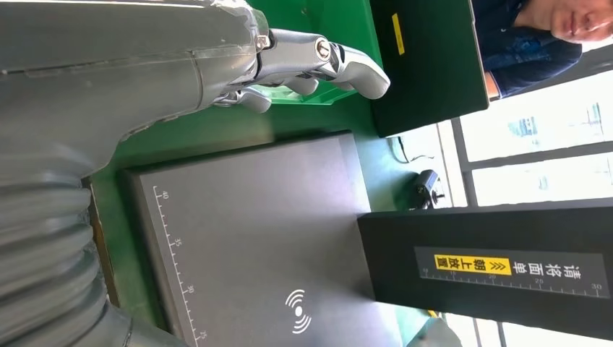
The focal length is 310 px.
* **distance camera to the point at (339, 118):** 21 inches
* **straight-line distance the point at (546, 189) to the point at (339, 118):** 109 inches
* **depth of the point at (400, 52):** 21 inches
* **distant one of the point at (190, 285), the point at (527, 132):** the point at (527, 132)
